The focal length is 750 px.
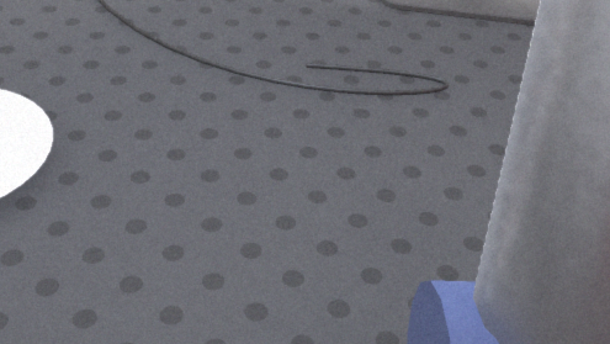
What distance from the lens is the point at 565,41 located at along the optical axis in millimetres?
244

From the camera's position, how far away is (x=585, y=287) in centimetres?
27.5

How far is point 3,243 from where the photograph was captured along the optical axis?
599 mm

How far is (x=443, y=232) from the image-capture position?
0.648 metres

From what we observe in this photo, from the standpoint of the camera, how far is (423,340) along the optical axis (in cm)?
35.2

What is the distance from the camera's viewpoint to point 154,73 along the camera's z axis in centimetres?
80.2

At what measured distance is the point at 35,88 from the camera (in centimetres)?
76.5

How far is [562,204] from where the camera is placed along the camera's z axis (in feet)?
0.866
